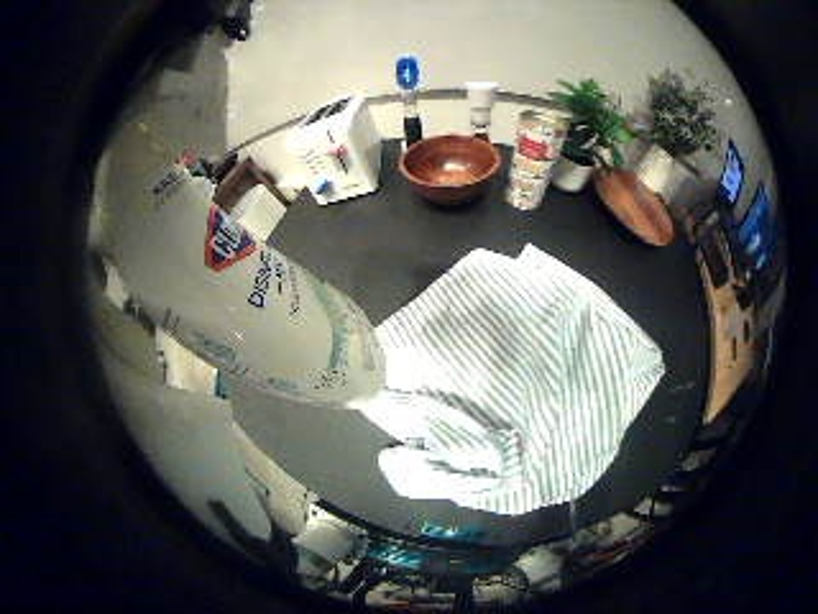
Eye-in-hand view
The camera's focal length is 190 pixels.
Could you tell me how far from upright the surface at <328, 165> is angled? Approx. 2°.
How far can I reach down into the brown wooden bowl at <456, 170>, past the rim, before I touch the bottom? Approx. 7.8 centimetres.
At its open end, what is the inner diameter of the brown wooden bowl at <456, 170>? Approx. 17.2 centimetres.
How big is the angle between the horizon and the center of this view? Approx. 70°.
